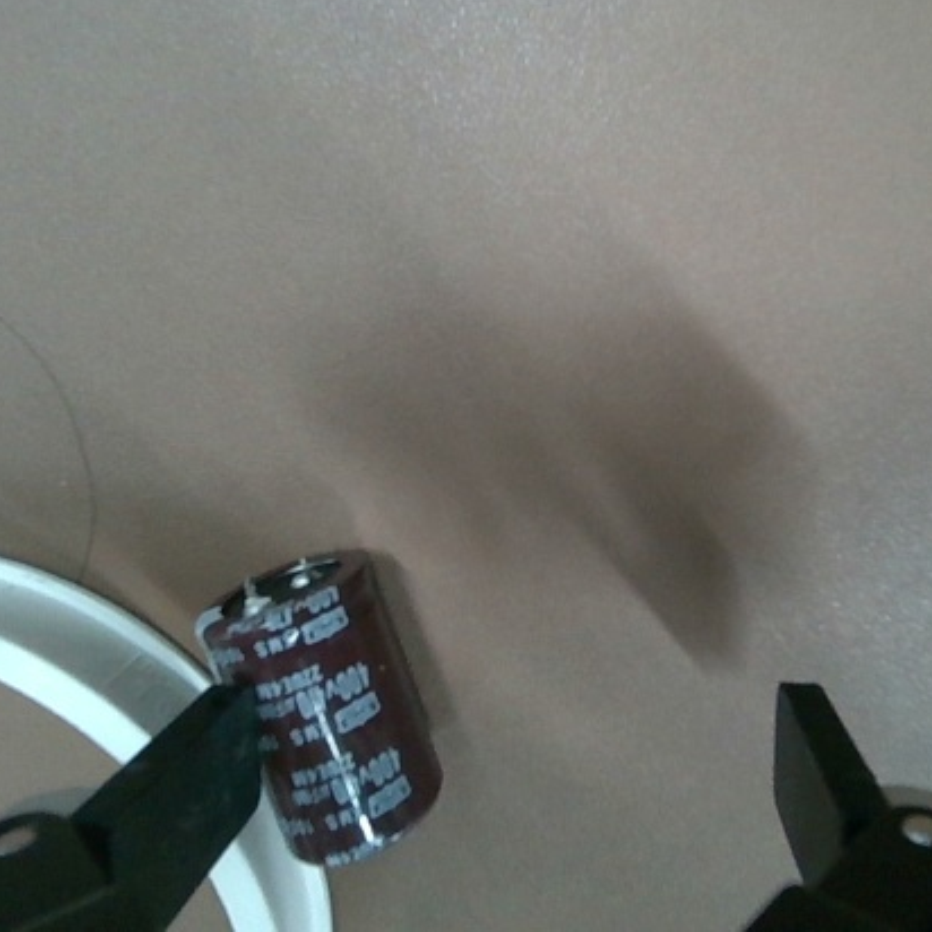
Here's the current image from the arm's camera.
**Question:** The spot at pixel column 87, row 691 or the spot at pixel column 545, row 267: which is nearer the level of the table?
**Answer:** The spot at pixel column 545, row 267.

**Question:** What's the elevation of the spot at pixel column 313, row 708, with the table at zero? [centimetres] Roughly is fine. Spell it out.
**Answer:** Three centimetres.

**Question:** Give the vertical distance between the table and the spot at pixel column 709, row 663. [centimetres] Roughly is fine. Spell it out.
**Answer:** Zero centimetres.

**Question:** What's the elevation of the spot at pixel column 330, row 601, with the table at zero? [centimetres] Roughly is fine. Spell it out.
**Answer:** Two centimetres.

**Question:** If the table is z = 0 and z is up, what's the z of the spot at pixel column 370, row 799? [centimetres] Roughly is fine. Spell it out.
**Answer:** Three centimetres.

